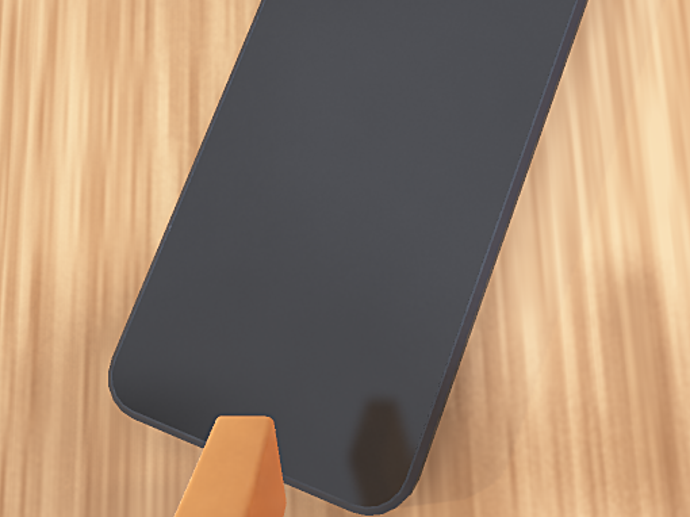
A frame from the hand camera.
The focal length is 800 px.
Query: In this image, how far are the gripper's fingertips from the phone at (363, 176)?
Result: Distance from the fingertips to the phone at (363, 176): 3.1 inches.
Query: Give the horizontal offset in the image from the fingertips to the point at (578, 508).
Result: The sideways correction needed to align the end effector with the point at (578, 508) is 0.7 inches right.
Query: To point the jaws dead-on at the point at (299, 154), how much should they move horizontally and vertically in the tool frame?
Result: The lateral and vertical move bringing the gripper in line with the point at (299, 154) is 1.8 inches left and 0.6 inches up.
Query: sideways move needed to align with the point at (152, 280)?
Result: To be in line with the point at (152, 280), the fingertips should slide 3.1 inches left.
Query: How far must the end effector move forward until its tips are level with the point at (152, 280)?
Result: To be level with the point at (152, 280), the gripper must still advance 2.3 inches.
